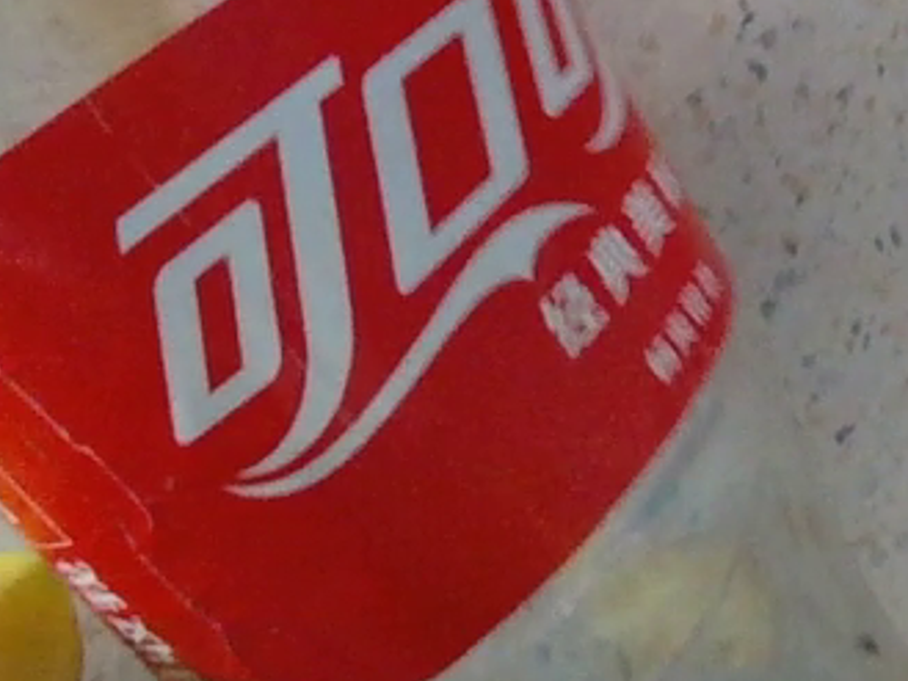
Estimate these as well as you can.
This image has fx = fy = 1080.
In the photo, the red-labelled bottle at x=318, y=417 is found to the left of the gripper.
